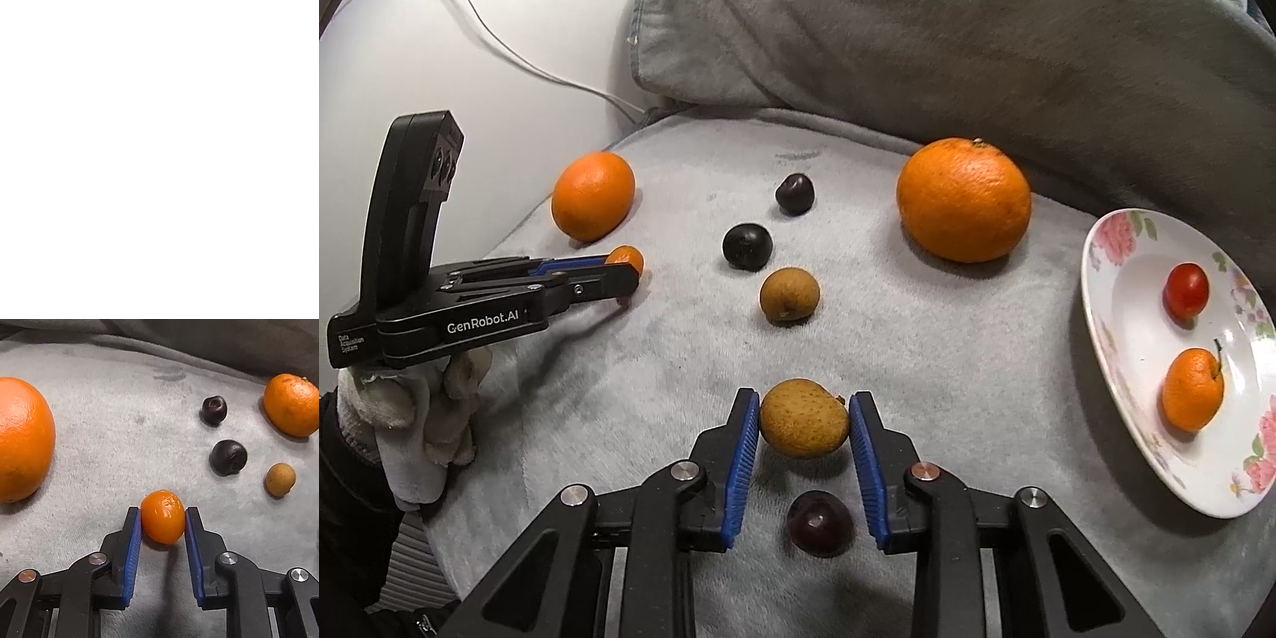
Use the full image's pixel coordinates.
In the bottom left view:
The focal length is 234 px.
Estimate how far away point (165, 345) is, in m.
0.263
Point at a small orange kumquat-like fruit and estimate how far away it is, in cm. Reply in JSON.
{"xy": [162, 521], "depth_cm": 11.2}
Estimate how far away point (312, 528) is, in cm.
15.6
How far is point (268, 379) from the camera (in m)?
0.289
